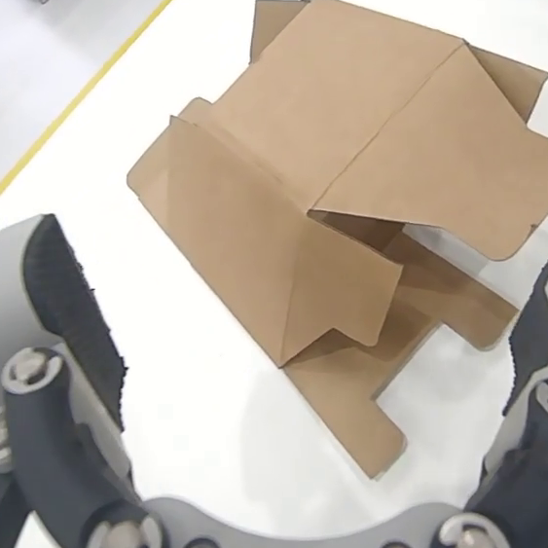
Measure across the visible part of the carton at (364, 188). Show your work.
Real size ≈ 14.0 cm
Edge pixels: (253, 337), (471, 46)
Size in pixels = √((471 - 253)² + (337 - 46)²) = 364 px
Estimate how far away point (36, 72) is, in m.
2.094
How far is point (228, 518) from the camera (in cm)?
18.3
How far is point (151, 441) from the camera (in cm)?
21.5
